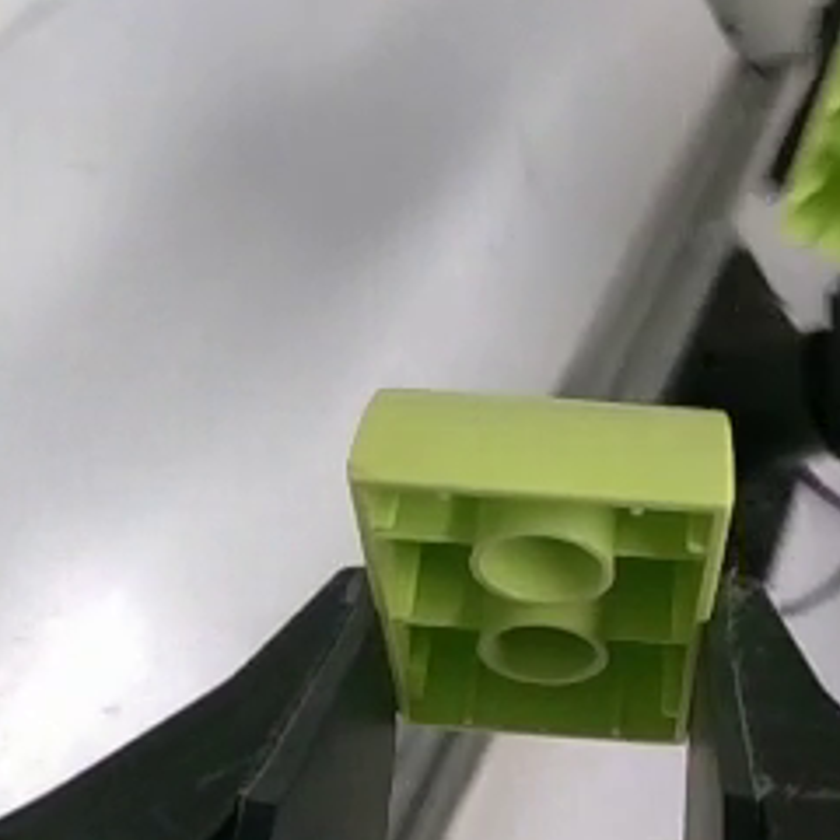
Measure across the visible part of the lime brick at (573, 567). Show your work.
Real size ~ 3.3 cm
Edges: (365, 552), (717, 579)
Size in the image = sqrt((717 - 365)**2 + (579 - 552)**2) = 353 px
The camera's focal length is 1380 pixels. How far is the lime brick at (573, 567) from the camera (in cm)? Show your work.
Distance from the camera = focal length * real size / size in the image = 1380 * 3.3 / 353 = 12.9 cm
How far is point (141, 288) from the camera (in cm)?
42.0
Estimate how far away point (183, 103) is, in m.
0.448
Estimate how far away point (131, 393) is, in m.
0.411
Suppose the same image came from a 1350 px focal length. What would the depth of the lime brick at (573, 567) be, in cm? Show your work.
Distance from the camera = focal length * real size / size in the image = 1350 * 3.3 / 353 = 12.6 cm
